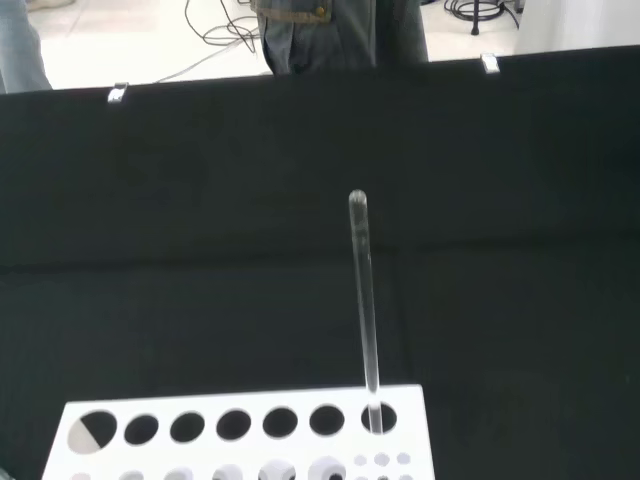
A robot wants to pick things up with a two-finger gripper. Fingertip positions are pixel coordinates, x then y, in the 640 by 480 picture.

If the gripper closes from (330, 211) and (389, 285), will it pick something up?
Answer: Yes

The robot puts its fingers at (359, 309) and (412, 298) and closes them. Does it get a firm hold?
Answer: No

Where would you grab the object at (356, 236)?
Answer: [[331, 259], [393, 244]]

